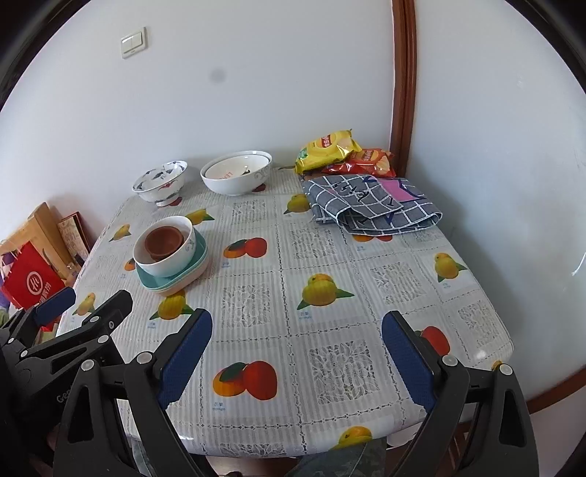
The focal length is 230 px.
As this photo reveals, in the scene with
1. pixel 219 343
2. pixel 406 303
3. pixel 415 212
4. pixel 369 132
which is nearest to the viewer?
pixel 219 343

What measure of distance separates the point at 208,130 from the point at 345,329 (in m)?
0.643

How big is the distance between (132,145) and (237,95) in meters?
0.381

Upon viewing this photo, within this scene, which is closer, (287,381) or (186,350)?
(186,350)

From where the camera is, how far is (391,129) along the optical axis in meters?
0.655

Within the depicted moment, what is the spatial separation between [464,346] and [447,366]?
277mm

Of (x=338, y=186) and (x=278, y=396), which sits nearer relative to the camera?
(x=278, y=396)

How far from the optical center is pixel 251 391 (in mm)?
234

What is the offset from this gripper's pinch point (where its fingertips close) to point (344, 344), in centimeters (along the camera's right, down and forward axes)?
(6.0, 8.7, 14.6)

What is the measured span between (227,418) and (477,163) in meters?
0.681

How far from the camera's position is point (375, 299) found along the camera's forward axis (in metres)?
0.323

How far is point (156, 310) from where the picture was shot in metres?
0.317

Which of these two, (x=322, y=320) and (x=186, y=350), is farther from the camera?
(x=322, y=320)

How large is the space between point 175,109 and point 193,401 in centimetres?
71.4

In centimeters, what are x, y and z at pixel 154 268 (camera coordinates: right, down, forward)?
(-22.3, 2.8, 30.1)

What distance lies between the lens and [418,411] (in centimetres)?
19.6

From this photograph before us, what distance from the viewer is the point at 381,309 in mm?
309

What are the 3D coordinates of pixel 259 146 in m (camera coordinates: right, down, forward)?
(-0.118, -0.321, 0.644)

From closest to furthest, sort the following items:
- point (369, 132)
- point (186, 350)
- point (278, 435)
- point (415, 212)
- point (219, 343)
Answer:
point (186, 350) < point (278, 435) < point (219, 343) < point (415, 212) < point (369, 132)

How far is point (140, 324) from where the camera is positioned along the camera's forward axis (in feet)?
0.960

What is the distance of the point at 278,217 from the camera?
480 millimetres

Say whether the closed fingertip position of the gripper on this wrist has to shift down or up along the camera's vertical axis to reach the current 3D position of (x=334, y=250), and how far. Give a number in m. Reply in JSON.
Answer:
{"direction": "up", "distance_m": 0.036}

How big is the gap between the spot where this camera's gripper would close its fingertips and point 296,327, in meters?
0.182

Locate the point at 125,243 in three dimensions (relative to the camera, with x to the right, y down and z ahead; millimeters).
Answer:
(-434, -18, 447)

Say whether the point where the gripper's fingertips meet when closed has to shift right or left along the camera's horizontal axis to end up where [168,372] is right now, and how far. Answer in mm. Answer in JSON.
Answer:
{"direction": "left", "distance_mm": 49}

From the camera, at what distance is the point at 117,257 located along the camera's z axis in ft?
1.354

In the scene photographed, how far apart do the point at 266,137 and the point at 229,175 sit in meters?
0.165
